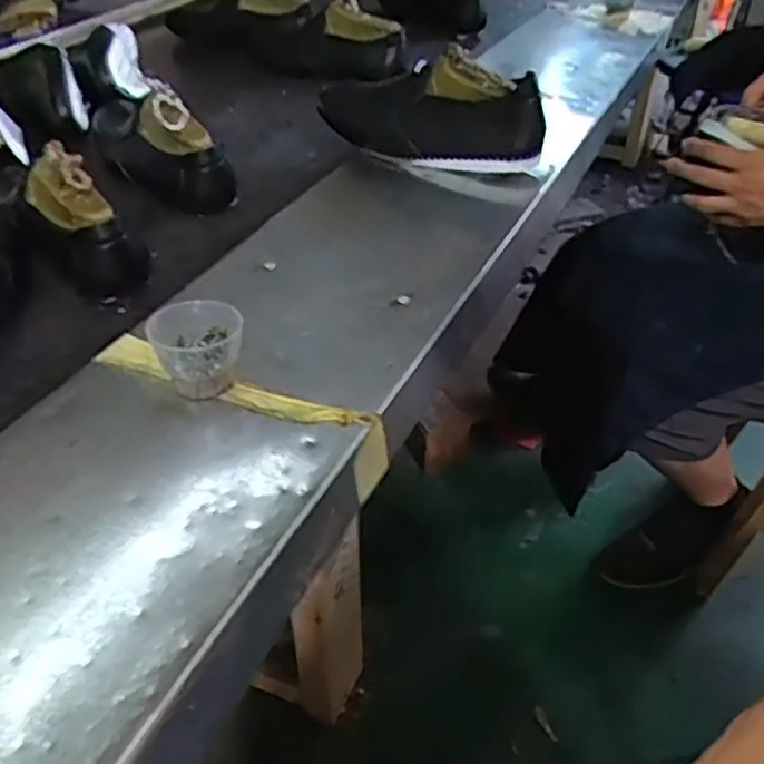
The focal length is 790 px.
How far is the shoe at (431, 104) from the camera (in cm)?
85.8
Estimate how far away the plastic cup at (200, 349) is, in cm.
55.7
